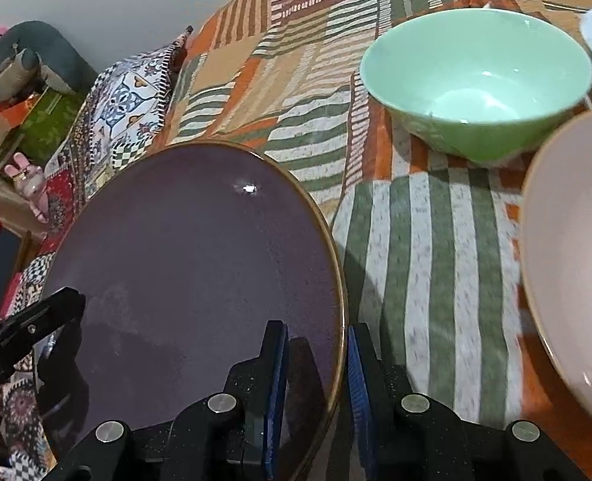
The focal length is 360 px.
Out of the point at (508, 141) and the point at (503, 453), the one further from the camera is the point at (508, 141).
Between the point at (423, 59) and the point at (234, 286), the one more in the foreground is the point at (234, 286).
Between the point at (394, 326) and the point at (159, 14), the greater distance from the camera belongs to the point at (159, 14).
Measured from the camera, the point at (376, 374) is 8.7 cm away.
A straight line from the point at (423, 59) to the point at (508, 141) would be 10.8 cm long.
